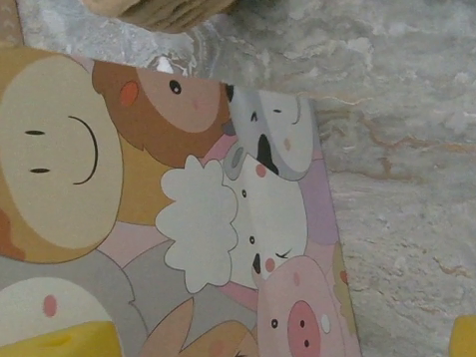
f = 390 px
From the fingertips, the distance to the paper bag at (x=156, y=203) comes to 0.06 m.
